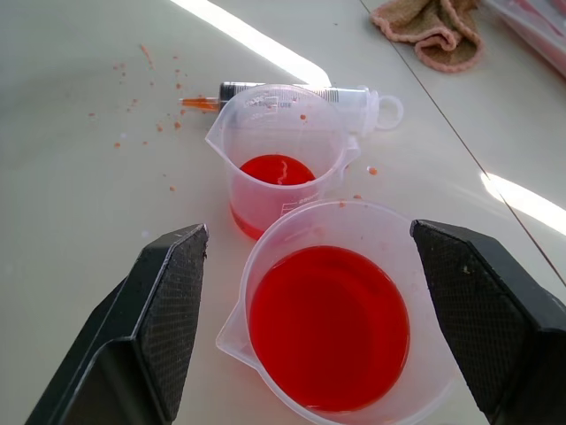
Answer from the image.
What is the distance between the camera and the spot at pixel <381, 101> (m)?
0.342 m.

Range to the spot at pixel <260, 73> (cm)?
34.2 cm.

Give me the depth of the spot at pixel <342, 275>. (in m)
0.199 m.

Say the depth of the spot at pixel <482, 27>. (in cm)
40.9 cm.

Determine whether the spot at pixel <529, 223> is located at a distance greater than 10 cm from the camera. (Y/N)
Y.

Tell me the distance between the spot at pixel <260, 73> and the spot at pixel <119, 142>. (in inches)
5.8 in.

